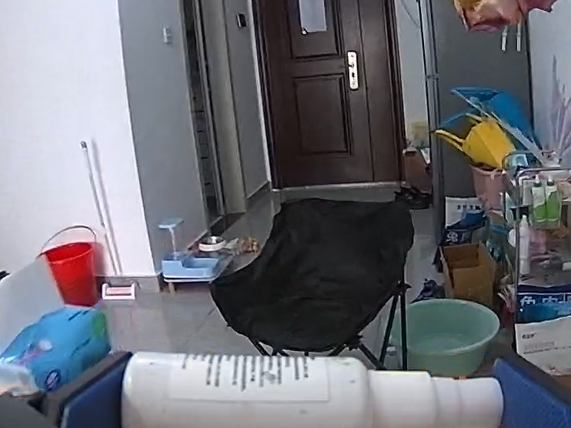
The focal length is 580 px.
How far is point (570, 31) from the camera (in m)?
1.90
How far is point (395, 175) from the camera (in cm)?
480.0
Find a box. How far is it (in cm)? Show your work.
Position in the image: (468, 264)
Opposite edges: (445, 274), (495, 274)
Size in pixels = 495 - 445 = 50 px
Actual size: about 20.0 cm
Depth = focal length * actual size / size in pixels = 580 * 20.0 / 50 = 232.0 cm
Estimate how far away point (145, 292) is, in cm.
294.9
